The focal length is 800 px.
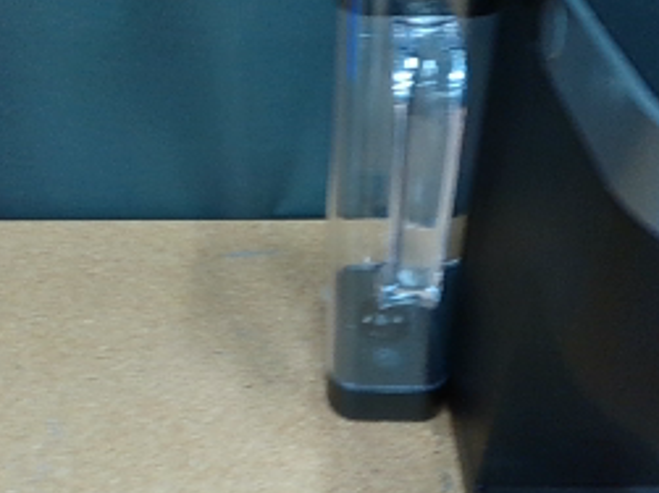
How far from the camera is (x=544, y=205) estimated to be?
318 mm

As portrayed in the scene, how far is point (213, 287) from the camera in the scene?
60.9 cm

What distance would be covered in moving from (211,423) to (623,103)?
352 mm

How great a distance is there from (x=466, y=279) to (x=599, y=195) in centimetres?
18.9

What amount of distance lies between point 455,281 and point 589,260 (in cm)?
18.9

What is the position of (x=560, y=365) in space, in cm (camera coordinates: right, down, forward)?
(10.9, 5.6, 38.6)

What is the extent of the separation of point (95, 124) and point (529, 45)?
396 mm

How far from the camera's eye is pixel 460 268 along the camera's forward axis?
1.504 feet

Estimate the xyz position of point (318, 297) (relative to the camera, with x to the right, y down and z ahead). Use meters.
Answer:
(-0.008, 0.039, 0.605)

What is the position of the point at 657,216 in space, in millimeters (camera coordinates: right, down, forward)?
(95, -9, 236)

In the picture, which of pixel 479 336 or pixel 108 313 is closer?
pixel 479 336

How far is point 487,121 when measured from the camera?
0.39 metres

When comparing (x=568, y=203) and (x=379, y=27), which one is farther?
(x=379, y=27)

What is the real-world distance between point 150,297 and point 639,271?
41.7cm

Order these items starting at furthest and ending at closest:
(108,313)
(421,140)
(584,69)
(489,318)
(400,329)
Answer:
1. (108,313)
2. (400,329)
3. (489,318)
4. (421,140)
5. (584,69)

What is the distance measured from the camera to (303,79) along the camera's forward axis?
24.08 inches

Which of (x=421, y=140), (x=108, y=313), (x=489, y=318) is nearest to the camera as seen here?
(x=421, y=140)

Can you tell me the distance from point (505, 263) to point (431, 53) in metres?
0.11

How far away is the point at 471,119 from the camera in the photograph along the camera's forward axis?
38.7cm

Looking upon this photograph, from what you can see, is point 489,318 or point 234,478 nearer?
point 489,318

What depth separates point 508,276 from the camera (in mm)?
373

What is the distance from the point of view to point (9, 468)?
48.5 cm

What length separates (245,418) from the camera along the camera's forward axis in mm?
518
